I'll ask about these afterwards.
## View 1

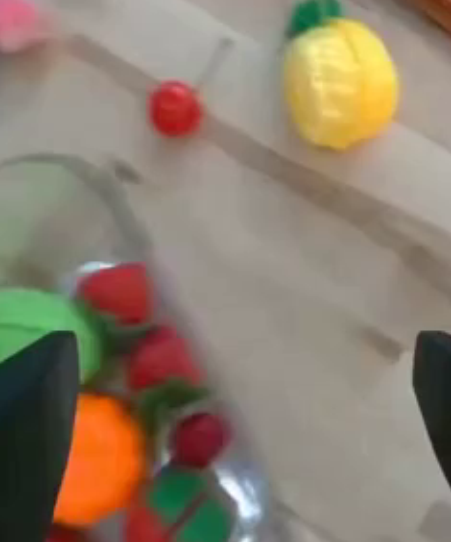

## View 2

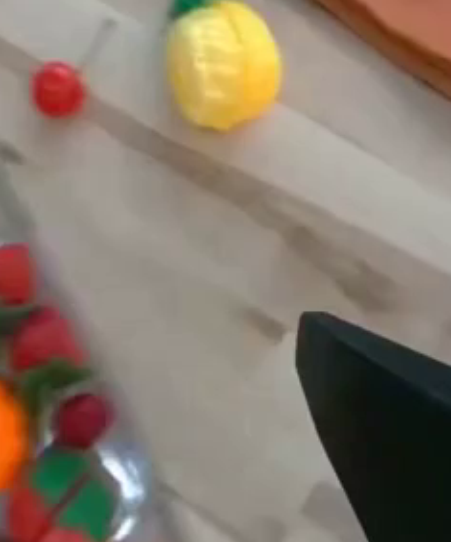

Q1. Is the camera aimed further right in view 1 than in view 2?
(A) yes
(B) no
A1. (B) no

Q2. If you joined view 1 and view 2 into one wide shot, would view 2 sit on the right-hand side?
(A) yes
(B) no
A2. (A) yes

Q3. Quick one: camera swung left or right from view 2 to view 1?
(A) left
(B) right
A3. (A) left

